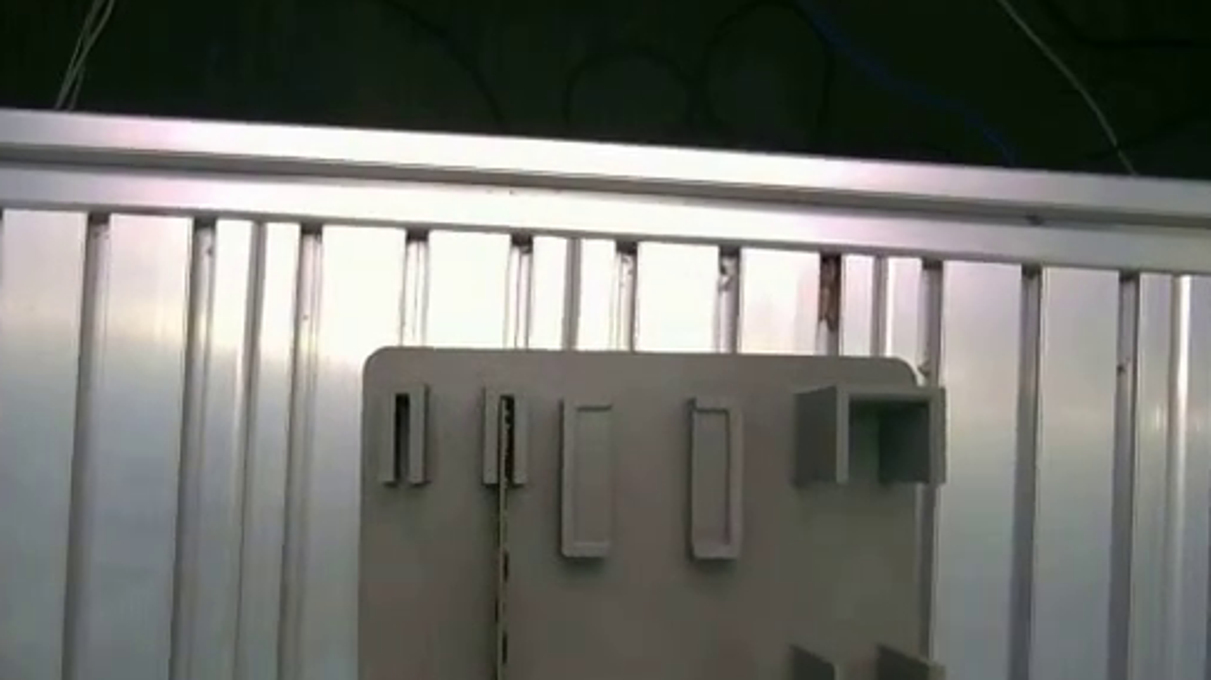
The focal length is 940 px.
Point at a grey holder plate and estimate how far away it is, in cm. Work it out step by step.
Pixel: (716, 539)
Edges: (361, 639), (923, 650)
Apparent size = √((923 − 361)² + (650 − 639)²) = 562 px
Actual size ≈ 20.7 cm
Distance from the camera = focal length × actual size ÷ apparent size = 940 × 20.7 ÷ 562 = 34.6 cm
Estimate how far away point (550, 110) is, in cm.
116.8
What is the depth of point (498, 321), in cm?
35.2
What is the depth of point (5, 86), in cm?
115.0
